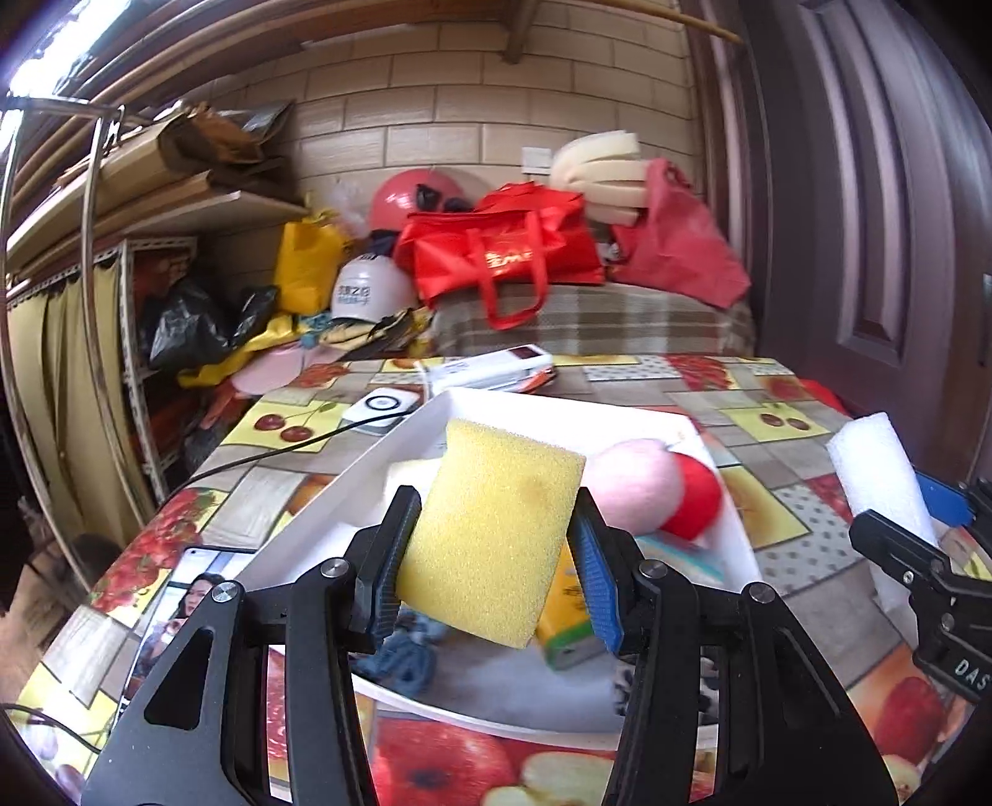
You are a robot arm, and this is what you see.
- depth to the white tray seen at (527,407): 37.0 centimeters
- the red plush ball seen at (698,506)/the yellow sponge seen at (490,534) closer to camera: the yellow sponge
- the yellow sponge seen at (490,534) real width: 3.7 centimeters
